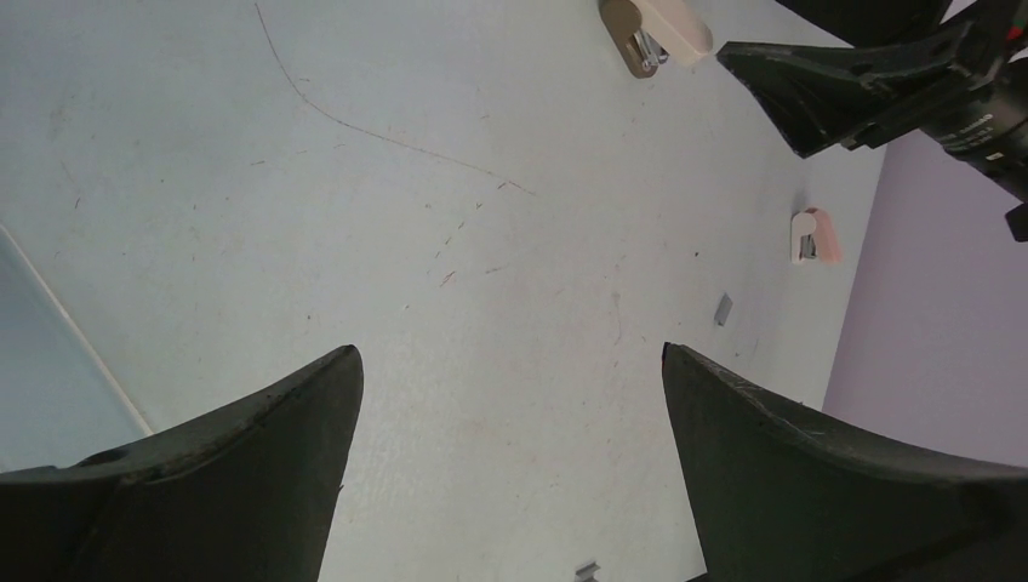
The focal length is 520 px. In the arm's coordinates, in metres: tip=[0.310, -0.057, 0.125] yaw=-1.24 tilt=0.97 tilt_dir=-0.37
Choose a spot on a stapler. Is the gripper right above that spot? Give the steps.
Stapler: pixel (658, 30)
Where the gripper would land: (335, 295)
Error right in the picture ≈ 0.194 m
Error up in the picture ≈ 0.139 m
Picture right, in the arm's axes = (cos(yaw), sin(yaw)) = (cos(-1.24), sin(-1.24)) = (0.325, -0.946)
Picture up, in the arm's axes = (-sin(yaw), cos(yaw)) = (0.946, 0.325)
Move = error right * picture right + error up * picture up = 0.194 * (0.325, -0.946) + 0.139 * (0.946, 0.325) = (0.195, -0.138) m
New position = tip + move = (0.310, -0.057) + (0.195, -0.138) = (0.505, -0.195) m
Length of the move = sqrt(0.195^2 + (-0.138)^2) = 0.239 m
Lined up (within 0.02 m)? 0.239 >= 0.02, so no
